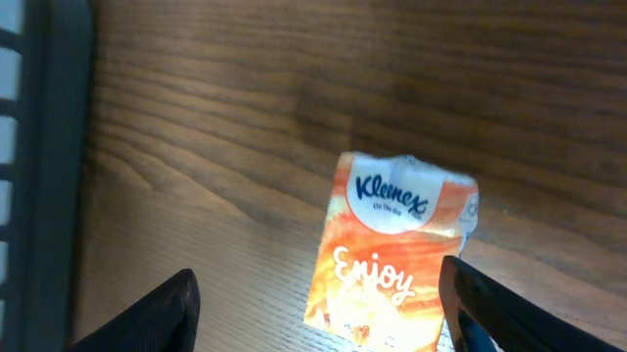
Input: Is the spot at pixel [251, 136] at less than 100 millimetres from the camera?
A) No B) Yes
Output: A
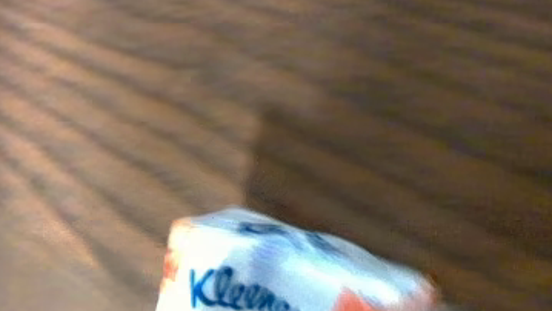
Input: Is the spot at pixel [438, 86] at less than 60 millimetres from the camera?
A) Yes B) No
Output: B
